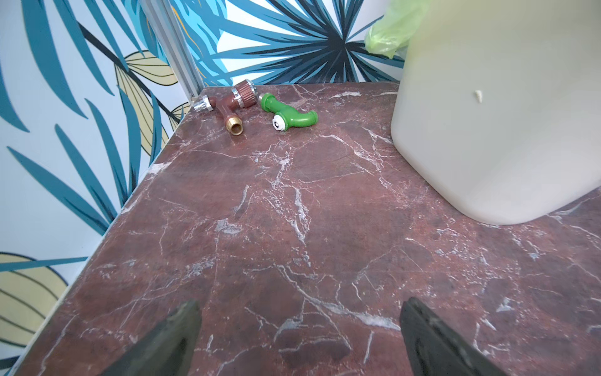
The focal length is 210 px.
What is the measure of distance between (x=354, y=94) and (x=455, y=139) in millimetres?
216

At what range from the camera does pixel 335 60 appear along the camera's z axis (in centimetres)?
40.4

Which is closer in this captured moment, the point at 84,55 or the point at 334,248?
the point at 334,248

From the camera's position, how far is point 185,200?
0.866ft

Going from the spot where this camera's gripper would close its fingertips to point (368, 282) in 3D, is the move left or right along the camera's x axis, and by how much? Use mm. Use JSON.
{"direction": "right", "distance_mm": 63}

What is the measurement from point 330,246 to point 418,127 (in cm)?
15.6

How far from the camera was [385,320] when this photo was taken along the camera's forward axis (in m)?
0.175

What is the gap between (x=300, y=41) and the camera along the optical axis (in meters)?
0.388

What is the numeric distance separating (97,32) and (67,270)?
0.963 feet

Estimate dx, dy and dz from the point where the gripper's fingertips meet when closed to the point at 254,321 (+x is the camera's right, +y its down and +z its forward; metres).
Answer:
(-0.039, 0.059, 0.086)

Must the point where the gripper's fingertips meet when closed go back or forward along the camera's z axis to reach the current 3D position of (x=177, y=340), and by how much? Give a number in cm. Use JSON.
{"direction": "back", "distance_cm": 1.7}

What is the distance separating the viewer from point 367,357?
162mm

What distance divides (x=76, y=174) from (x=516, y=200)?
0.473 metres

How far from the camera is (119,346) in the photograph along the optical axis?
179 mm

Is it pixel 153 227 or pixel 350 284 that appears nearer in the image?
pixel 350 284

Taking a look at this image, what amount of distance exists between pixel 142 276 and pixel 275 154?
0.200m

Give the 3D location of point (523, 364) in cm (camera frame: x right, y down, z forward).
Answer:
(16.3, 12.1, 15.2)

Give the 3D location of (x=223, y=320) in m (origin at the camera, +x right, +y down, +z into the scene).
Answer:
(-0.067, 0.109, 0.184)

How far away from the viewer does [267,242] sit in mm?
223

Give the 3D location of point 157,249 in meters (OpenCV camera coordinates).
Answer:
(-0.154, 0.063, 0.228)

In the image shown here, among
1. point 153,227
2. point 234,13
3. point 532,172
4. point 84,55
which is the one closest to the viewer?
point 532,172

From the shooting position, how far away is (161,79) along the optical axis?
399 millimetres

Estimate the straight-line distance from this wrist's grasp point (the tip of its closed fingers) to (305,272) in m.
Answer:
0.111

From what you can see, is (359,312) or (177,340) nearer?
(177,340)

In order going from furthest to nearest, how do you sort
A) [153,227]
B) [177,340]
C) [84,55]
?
[84,55], [153,227], [177,340]

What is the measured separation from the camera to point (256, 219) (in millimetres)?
241

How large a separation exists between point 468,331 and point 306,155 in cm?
23.2
